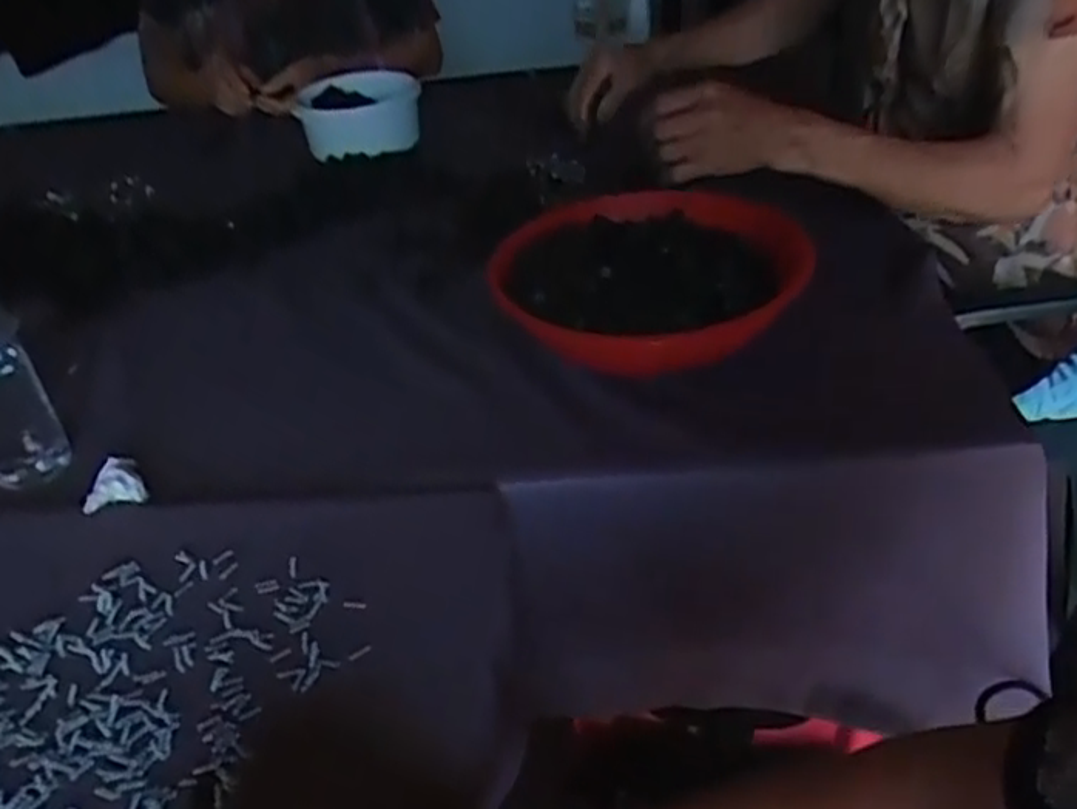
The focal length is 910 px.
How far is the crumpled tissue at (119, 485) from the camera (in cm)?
64.1
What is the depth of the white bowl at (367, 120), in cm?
114.6
